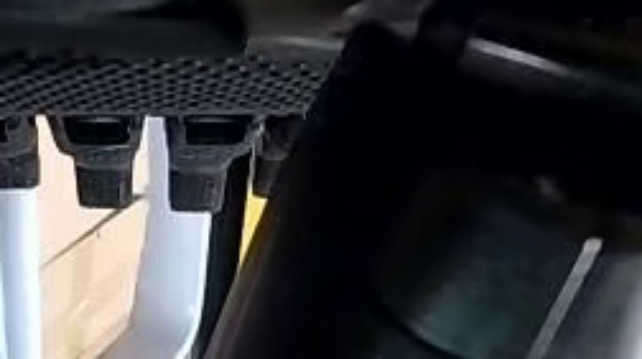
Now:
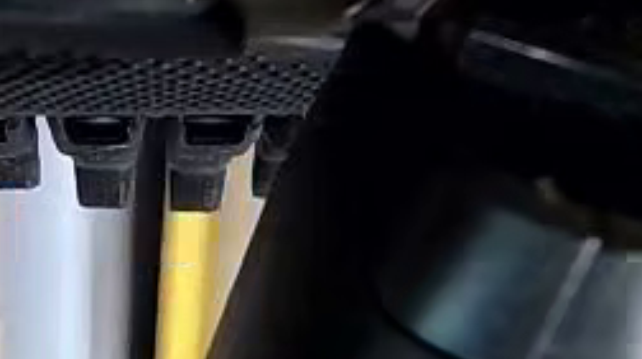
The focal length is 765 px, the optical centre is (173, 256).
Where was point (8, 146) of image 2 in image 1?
on the gripper
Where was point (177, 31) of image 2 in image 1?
on the gripper
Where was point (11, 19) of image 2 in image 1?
on the gripper
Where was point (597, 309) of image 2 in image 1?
on the gripper
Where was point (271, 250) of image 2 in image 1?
on the gripper
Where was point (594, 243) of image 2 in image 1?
on the gripper
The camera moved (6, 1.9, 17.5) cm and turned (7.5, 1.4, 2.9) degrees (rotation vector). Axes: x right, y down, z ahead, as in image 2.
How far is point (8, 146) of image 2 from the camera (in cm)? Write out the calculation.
Same point in image 1: it moves with the camera, so can't triangulate
Depth ~ 14.4 cm
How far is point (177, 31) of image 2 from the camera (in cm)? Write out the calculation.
Same point in image 1: it moves with the camera, so can't triangulate
Depth ~ 6.2 cm
